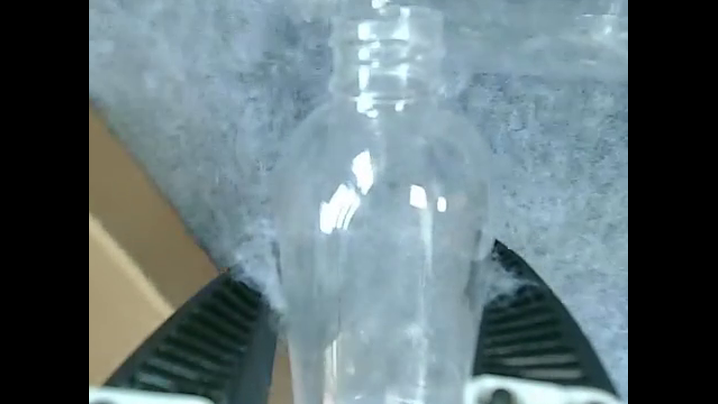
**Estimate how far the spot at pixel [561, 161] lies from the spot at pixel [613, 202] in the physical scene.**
1.0 inches.

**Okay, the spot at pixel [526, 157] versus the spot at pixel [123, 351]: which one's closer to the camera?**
The spot at pixel [526, 157].

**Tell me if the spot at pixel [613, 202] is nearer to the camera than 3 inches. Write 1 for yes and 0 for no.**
0

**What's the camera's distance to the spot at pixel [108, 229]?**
6.2 inches.

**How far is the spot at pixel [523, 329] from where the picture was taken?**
3.6 inches.

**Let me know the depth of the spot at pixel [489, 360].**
3.4 inches.

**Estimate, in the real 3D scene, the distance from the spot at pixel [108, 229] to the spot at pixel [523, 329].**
5.0 inches.

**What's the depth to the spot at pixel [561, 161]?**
7.3 inches.

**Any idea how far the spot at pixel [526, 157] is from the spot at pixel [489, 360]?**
4.5 inches.

